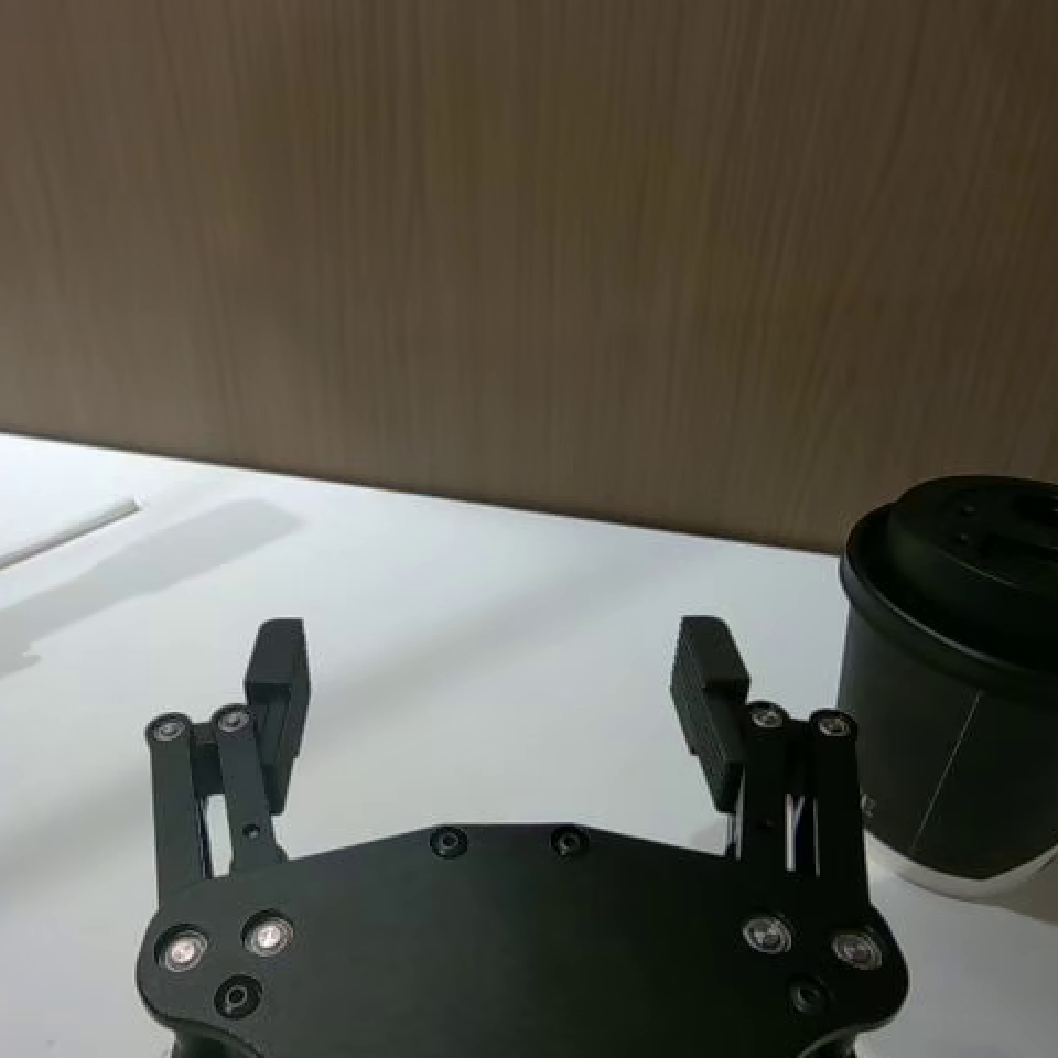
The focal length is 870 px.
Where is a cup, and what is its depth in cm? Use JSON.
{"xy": [1003, 664], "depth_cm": 19.9}
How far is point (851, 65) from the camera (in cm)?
31.4
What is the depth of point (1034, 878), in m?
0.262
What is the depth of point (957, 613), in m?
0.210
